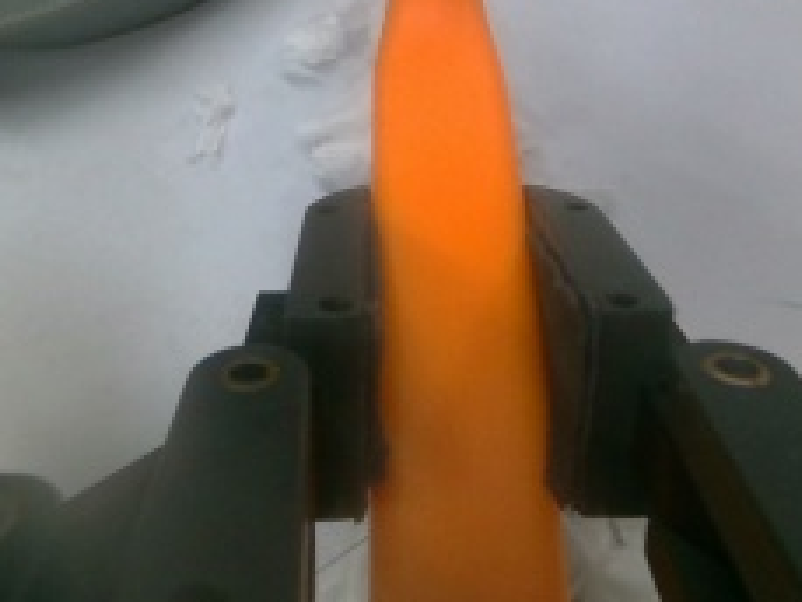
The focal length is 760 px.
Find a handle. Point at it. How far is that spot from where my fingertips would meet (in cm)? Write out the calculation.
Where the fingertips would meet: at (437, 249), depth: about 11.2 cm
Handle: at (450, 313), depth: about 8.6 cm
Ahead = object depth - fingertip depth = 8.6 - 11.2 = -2.6 cm
Right of the fingertips: about -0.1 cm
Down from the fingertips: about 0.6 cm
Total distance = sqrt(ahead^2 + right^2 + down^2) = sqrt((-2.6)^2 + (-0.1)^2 + 0.6^2) = 2.7 cm
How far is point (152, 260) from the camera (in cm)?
20.3
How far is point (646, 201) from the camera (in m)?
0.175
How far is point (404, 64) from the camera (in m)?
0.096
